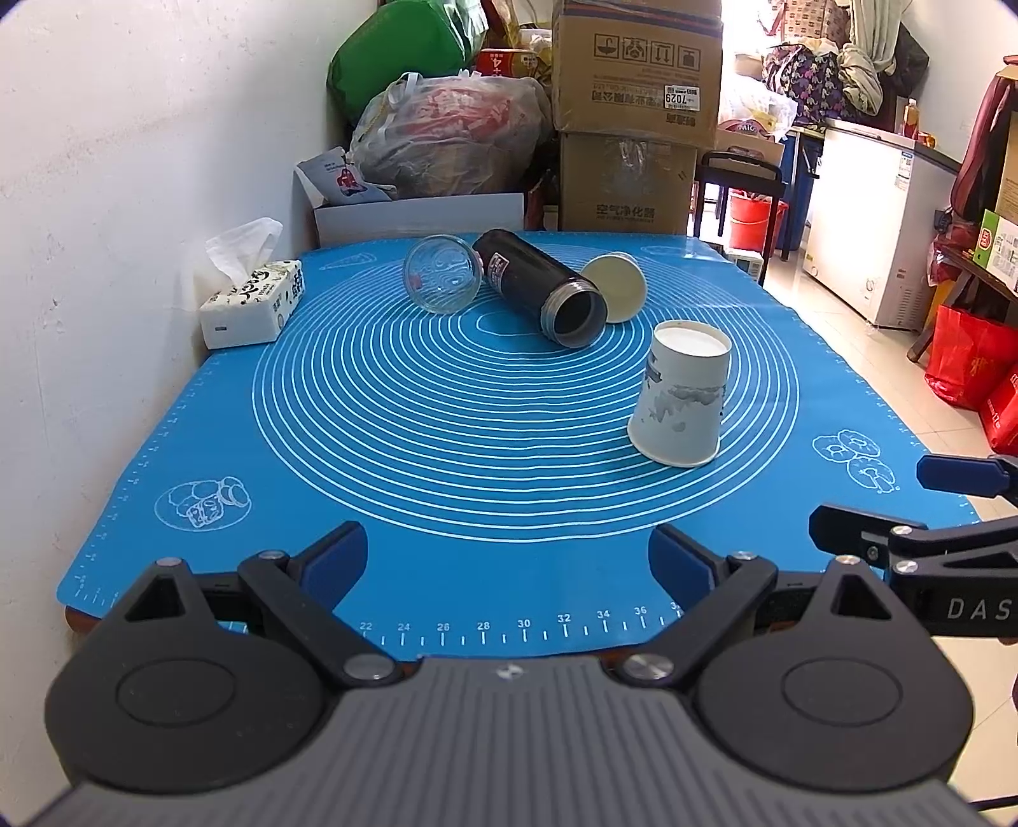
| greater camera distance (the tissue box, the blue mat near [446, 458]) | tissue box |
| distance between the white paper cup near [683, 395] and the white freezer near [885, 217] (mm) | 1987 |
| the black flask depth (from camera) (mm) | 411 |
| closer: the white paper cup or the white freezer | white paper cup |
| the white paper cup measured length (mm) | 97 |
